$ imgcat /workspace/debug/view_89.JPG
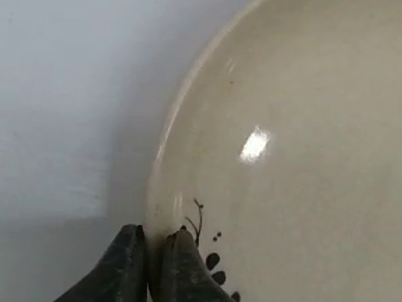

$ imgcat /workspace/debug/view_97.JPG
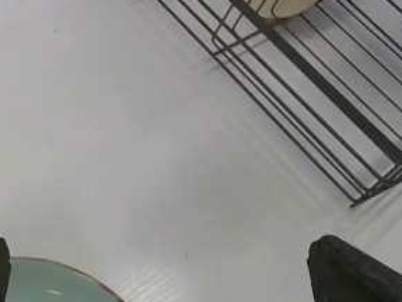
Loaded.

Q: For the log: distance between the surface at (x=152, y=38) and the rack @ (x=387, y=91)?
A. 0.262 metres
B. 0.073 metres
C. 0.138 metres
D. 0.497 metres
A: A
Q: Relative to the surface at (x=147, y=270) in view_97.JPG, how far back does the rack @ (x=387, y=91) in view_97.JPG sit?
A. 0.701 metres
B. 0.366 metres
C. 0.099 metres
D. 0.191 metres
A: D
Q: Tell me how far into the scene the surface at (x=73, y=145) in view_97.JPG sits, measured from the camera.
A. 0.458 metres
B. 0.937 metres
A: A
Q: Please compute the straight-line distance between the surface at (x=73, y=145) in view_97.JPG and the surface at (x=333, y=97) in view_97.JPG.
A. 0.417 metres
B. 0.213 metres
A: B
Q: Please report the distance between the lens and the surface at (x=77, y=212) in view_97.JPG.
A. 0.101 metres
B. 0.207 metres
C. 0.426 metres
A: C
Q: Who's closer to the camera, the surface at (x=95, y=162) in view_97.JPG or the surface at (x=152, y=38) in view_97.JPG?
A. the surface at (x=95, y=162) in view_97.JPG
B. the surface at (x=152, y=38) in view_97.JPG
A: A
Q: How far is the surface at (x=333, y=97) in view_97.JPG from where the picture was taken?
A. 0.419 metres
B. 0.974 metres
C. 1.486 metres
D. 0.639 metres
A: A
